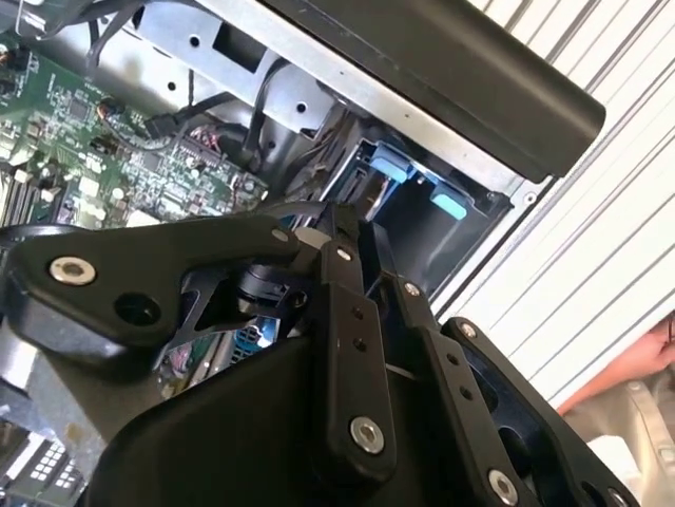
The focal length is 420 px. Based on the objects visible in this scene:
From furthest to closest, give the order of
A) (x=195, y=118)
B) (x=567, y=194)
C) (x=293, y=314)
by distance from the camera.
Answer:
(x=567, y=194) > (x=195, y=118) > (x=293, y=314)

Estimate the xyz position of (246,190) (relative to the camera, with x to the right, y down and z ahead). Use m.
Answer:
(-0.069, -0.048, 0.322)

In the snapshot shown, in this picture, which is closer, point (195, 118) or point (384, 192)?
point (384, 192)

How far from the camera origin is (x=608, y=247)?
0.364 meters

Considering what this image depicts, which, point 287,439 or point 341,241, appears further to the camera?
point 341,241

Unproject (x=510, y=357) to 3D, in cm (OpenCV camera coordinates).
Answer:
(17.8, 10.7, 42.2)

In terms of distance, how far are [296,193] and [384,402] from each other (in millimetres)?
165

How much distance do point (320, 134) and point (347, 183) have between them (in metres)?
0.054

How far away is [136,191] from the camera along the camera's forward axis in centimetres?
32.2

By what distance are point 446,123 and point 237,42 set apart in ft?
0.393

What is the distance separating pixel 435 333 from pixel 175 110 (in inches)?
11.08

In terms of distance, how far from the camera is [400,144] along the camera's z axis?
17.5 cm

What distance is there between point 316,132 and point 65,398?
0.189 metres

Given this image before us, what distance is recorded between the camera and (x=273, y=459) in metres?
0.062

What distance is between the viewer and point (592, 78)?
1.001 feet

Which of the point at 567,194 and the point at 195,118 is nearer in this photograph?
the point at 195,118

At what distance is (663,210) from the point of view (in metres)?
0.348

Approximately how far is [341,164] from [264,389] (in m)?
0.128

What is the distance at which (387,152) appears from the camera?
0.175 m

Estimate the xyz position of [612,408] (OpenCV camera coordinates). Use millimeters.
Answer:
(408, 230, 611)

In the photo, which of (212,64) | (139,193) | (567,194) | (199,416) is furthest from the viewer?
(567,194)

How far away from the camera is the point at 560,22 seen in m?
0.291

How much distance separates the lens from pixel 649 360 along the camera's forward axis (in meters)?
0.586
